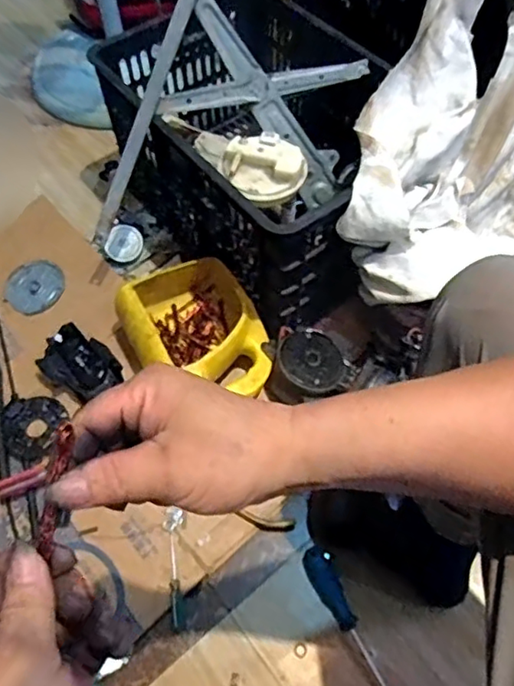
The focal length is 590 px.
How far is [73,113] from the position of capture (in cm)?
122.9

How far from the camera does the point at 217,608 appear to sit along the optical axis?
0.757m

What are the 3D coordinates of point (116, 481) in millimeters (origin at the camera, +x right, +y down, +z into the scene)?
(-67, 65, 286)

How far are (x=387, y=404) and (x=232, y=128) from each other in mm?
982

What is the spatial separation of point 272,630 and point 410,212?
0.546 metres

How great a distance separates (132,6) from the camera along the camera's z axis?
1.200m

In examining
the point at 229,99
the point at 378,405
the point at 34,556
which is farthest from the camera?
the point at 229,99

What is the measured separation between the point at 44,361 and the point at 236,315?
29.5 cm

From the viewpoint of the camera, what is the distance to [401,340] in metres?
0.826

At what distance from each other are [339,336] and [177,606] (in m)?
0.450

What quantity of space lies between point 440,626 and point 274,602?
0.201m

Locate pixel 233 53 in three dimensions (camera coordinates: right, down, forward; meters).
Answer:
(-0.033, -0.399, 0.783)

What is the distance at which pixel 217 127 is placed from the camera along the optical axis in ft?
3.833

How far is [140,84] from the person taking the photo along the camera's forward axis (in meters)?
0.990

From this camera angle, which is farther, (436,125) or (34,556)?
(436,125)

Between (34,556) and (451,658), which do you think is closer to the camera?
(34,556)

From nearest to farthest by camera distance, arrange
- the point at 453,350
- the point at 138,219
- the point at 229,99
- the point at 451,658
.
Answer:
the point at 453,350 → the point at 451,658 → the point at 229,99 → the point at 138,219

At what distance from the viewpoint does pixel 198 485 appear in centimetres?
28.3

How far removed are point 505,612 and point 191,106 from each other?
698 mm

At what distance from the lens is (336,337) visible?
95.2 centimetres

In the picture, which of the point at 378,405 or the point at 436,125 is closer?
the point at 378,405

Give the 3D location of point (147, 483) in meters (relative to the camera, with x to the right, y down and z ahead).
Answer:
(-0.052, 0.066, 0.285)

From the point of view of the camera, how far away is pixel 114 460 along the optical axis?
0.948 ft
